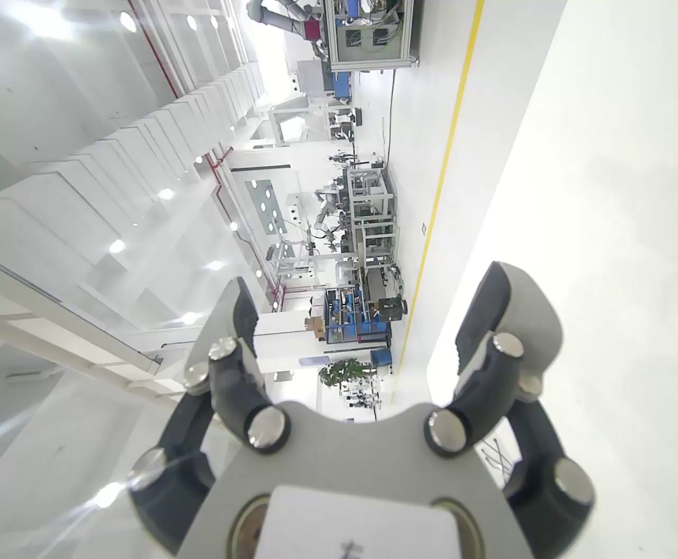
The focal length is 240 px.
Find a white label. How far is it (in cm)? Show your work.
Location: (307, 523)
Edge pixels: (265, 522), (455, 522)
Size in pixels = 455 − 265 = 190 px
Real size ≈ 3.5 cm
Depth = focal length × real size ÷ size in pixels = 240 × 3.5 ÷ 190 = 4.4 cm
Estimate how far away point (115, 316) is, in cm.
387.0
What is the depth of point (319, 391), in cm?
697.3
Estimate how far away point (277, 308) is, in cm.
740.7
